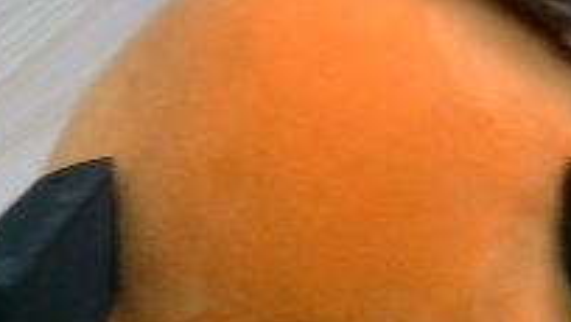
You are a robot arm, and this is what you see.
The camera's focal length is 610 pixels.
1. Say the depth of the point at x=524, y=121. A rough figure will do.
96mm
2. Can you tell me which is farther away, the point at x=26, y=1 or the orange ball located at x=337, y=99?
The point at x=26, y=1
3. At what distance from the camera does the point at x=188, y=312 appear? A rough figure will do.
92mm
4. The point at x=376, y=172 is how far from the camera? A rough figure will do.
92mm
